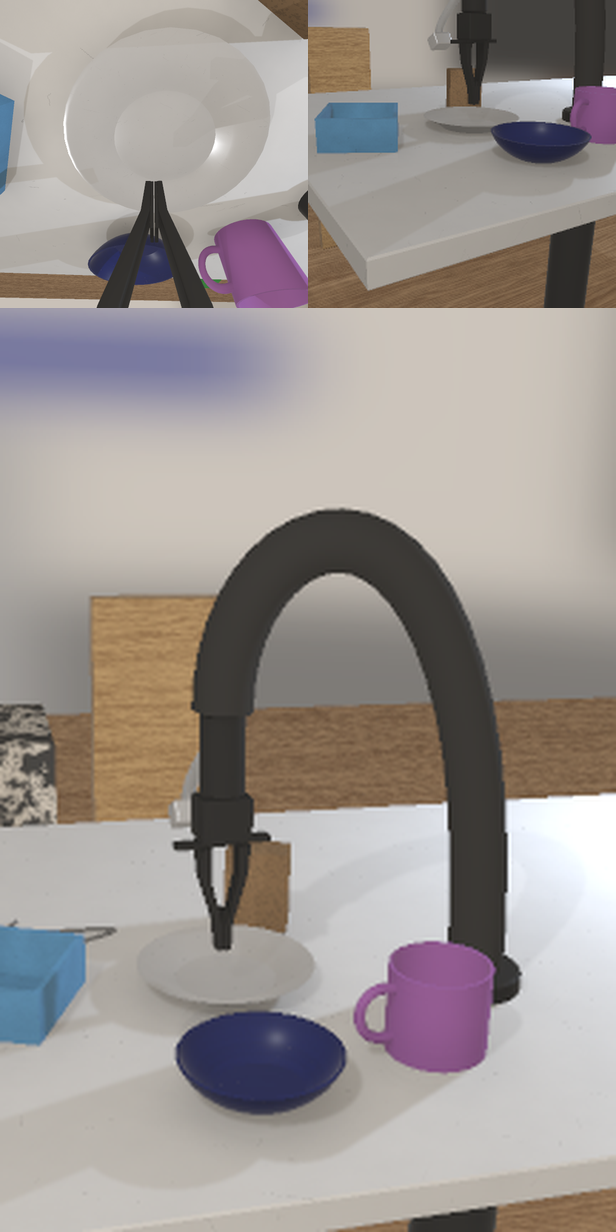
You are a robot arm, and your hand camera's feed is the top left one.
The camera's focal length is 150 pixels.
forward gripper travel left to the bowl @ (149, 264) (millimeters): 39
finger alignment to the bowl @ (149, 264) (millimeters; positive means right and down): [-8, +222]
